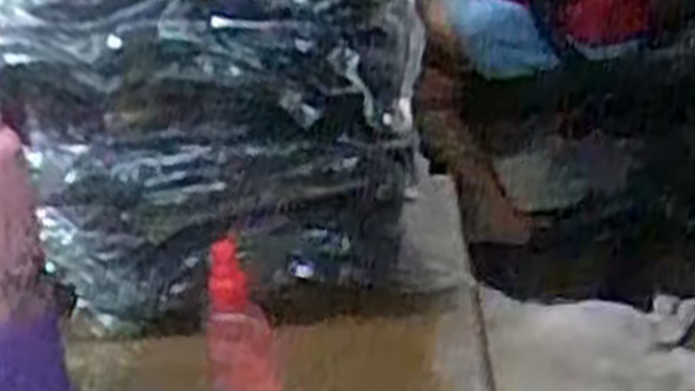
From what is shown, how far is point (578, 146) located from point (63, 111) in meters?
2.153

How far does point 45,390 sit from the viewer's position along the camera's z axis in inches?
30.66

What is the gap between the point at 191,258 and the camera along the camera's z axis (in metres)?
0.918

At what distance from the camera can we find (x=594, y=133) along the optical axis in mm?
2897

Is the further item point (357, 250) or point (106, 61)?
point (357, 250)

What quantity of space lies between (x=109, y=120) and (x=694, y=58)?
2.176 meters

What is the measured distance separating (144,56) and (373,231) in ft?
0.715

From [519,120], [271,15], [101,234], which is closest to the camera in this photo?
[271,15]

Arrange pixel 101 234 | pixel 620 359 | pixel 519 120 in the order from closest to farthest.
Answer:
pixel 101 234 < pixel 620 359 < pixel 519 120

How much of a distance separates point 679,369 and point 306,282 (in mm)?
1476

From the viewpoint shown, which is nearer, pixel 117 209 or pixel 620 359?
pixel 117 209

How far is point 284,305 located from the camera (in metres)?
0.964

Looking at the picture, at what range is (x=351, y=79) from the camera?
82.6 centimetres

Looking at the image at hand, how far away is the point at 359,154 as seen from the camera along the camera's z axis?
881 millimetres

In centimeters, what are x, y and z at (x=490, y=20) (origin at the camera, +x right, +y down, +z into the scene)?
(26.3, -32.3, 237.1)

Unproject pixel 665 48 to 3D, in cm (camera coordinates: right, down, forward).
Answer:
(64.1, -29.6, 263.1)

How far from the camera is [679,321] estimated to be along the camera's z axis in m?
2.461

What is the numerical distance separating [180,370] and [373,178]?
0.740ft

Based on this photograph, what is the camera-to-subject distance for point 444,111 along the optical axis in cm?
247.9

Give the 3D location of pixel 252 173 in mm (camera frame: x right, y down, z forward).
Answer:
(-66, -15, 872)

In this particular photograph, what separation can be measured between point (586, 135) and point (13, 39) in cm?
214.9

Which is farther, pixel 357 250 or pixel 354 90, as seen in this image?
pixel 357 250

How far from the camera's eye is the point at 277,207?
0.898m
